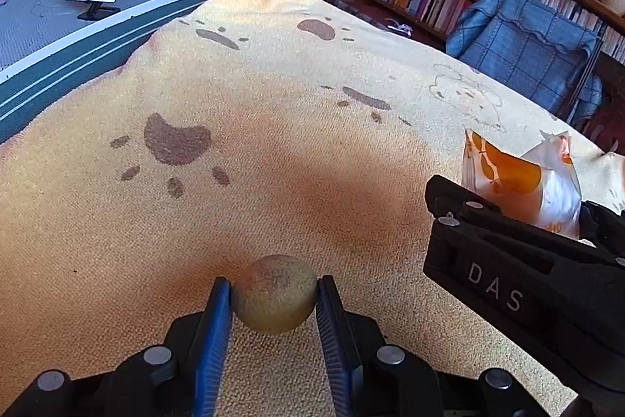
- I'd like to know the width of the small brown round fruit. I need it in cm. Roughly is fine. Format: JSON
- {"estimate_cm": 3}
- Can you see whether the small brown round fruit or the blue plaid cloth is farther from the camera? Format: JSON
- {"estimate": "blue plaid cloth"}
